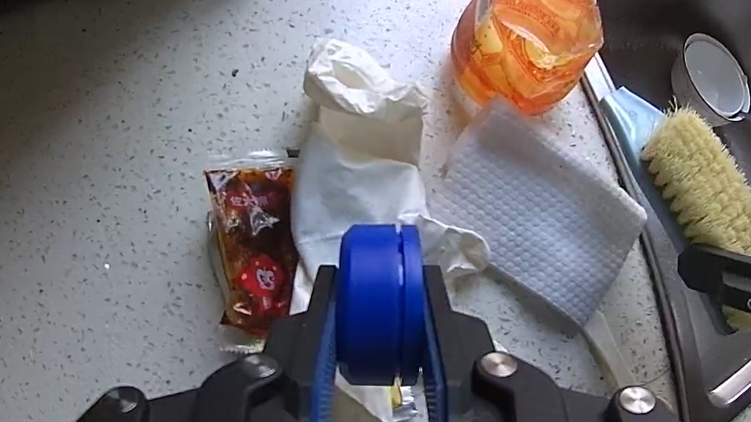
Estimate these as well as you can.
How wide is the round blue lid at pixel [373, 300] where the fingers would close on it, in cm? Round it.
2 centimeters.
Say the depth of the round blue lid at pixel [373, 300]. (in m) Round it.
0.10 meters.
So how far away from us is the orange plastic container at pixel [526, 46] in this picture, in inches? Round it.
7 inches.
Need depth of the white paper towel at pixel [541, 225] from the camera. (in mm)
182 millimeters.
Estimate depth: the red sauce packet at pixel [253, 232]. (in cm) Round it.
16 centimeters.
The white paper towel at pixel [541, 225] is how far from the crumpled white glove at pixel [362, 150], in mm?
84 millimeters.
